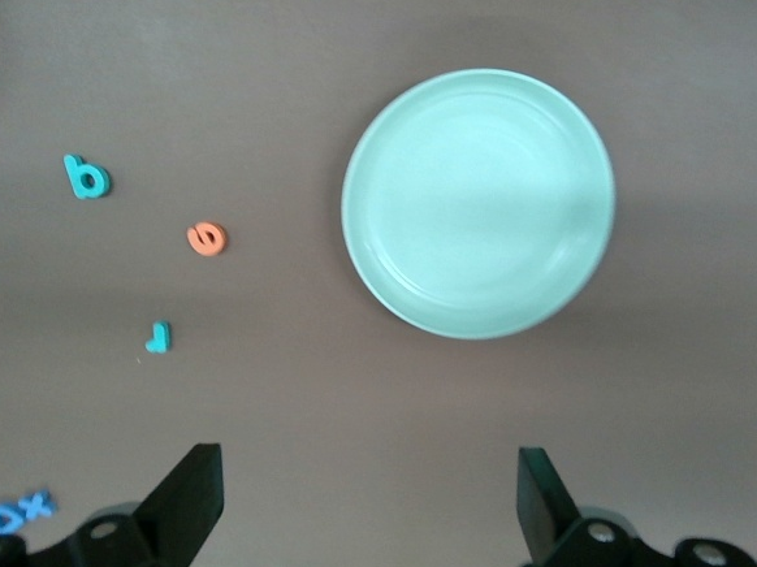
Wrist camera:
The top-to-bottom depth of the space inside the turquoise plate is 2cm.
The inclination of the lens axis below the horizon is 71°.
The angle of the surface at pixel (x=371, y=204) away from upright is 67°.
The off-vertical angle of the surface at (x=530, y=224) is 88°.
